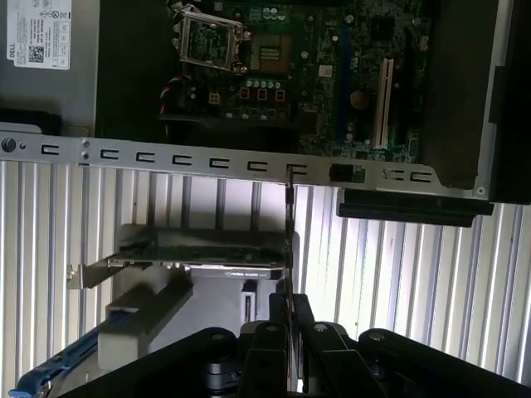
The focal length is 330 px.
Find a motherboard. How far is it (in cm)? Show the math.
Location: (328, 72)
Opposite edges: (179, 62), (424, 82)
Apparent size = sqrt((424 - 179)**2 + (82 - 62)**2) = 246 px
Physical size ~ 24.6 cm
Distance from the camera = focal length * physical size / apparent size = 330 * 24.6 / 246 = 33.0 cm
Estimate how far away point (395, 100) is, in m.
0.33
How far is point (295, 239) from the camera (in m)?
0.36
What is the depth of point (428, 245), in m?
0.35
